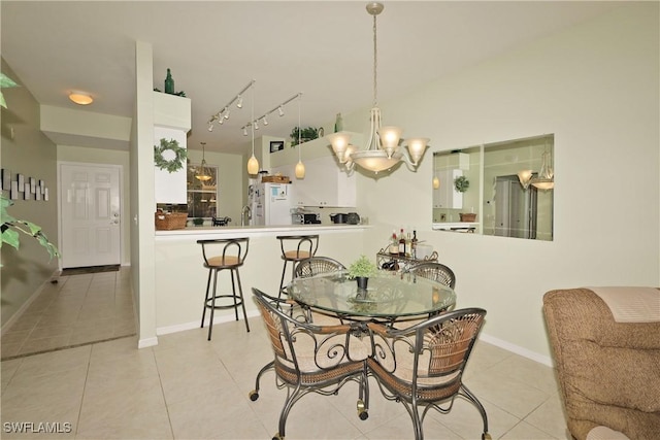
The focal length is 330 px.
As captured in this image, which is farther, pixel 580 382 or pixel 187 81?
pixel 187 81

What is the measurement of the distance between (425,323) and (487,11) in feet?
7.90

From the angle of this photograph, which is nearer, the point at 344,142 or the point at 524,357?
the point at 344,142

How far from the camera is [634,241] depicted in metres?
2.36

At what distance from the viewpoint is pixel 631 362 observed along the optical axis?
1.38 meters

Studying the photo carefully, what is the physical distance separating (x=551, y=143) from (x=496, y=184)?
631 mm

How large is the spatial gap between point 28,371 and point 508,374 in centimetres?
386

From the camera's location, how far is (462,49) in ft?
10.1

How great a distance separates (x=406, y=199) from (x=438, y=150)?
29.7 inches

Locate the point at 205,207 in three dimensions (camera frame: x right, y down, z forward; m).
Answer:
(-3.22, -0.32, 8.44)

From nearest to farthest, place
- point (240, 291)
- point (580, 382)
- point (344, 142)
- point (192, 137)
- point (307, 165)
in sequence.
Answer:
point (580, 382) < point (344, 142) < point (240, 291) < point (307, 165) < point (192, 137)

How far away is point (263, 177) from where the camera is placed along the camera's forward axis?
19.6ft

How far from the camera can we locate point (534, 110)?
2.90 m

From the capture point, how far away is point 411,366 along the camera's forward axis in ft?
5.92

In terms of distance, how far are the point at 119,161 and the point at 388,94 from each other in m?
5.72

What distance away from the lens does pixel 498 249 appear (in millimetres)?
3229

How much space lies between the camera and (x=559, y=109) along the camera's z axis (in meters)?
2.75

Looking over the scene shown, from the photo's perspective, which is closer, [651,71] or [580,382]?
[580,382]

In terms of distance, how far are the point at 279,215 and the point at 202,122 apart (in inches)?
84.1

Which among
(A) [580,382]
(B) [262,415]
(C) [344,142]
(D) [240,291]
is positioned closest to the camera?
(A) [580,382]

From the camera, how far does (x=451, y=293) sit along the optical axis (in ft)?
7.59

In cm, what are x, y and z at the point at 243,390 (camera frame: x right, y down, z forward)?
(-63, 125, 239)

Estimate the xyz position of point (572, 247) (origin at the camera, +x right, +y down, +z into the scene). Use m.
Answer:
(2.00, 0.23, 2.68)
